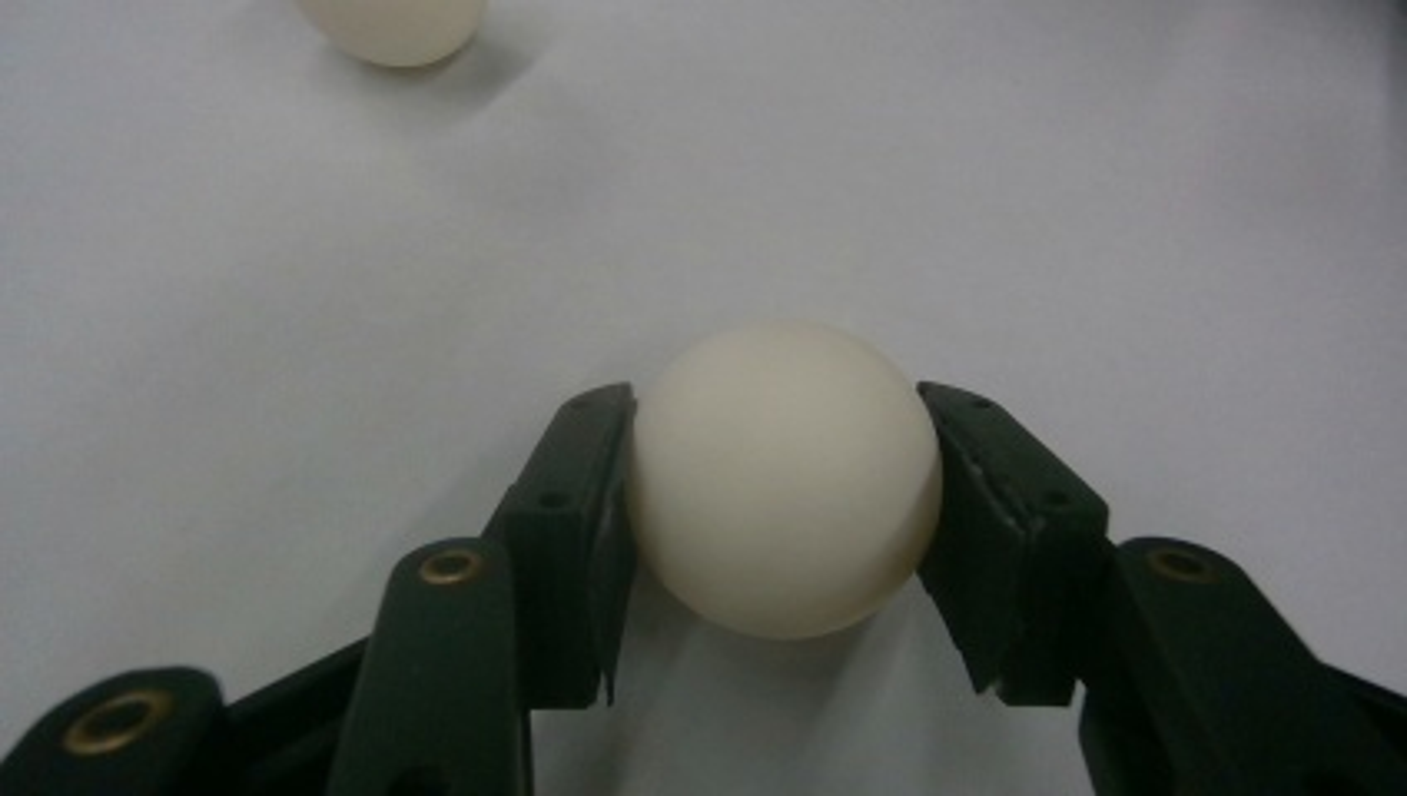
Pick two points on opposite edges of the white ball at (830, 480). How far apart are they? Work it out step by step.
Actual size: about 3.5 cm
Endpoints: (628, 480), (940, 480)
Apparent size = 940 - 628 = 312 px
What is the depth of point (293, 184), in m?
0.136
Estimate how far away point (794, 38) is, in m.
0.178
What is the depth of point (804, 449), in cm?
7.0
